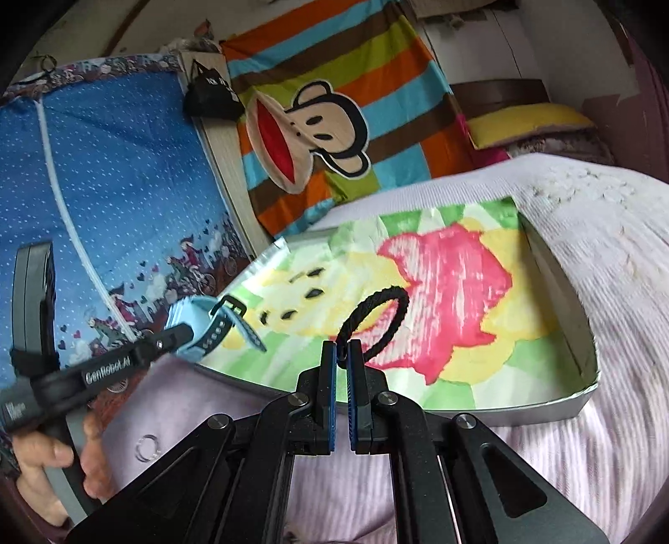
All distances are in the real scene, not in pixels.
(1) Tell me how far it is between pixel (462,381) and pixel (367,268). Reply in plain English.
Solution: Around 7.1 in.
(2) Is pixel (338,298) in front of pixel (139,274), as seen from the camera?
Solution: Yep.
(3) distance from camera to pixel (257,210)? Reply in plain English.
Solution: Estimated at 54.8 in.
